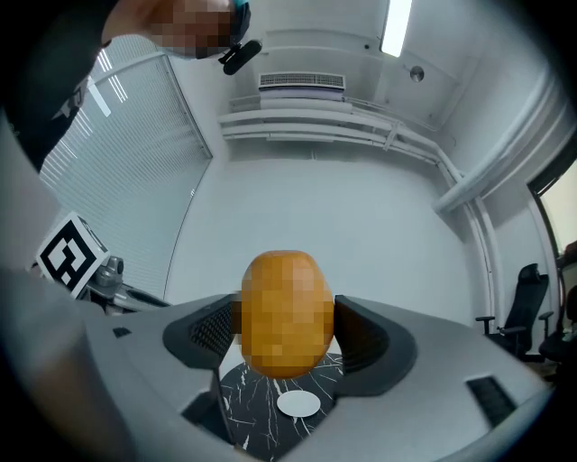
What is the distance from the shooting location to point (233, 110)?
1.426 meters

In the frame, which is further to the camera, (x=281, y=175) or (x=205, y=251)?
(x=281, y=175)

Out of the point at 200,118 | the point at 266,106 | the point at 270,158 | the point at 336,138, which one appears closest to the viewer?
the point at 200,118

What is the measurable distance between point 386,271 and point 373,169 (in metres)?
1.310

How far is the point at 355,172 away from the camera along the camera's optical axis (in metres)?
1.515

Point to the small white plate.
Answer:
[299,403]

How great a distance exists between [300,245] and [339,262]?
35.6 centimetres

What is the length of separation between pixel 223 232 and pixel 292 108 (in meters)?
1.494

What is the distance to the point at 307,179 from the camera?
57.39 inches

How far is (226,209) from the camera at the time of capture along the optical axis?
128.6 cm

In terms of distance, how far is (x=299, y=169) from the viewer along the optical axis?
1527 mm

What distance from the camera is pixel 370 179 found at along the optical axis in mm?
1475

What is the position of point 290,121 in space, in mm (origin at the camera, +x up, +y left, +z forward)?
(1249, -32, 1338)

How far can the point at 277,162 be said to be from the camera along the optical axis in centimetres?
158.2

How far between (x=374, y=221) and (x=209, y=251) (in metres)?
1.566

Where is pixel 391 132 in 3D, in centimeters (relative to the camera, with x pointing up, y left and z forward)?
(116.2, -124.4, 118.9)

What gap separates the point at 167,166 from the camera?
2.480ft

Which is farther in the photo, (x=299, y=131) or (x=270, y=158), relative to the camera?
(x=270, y=158)
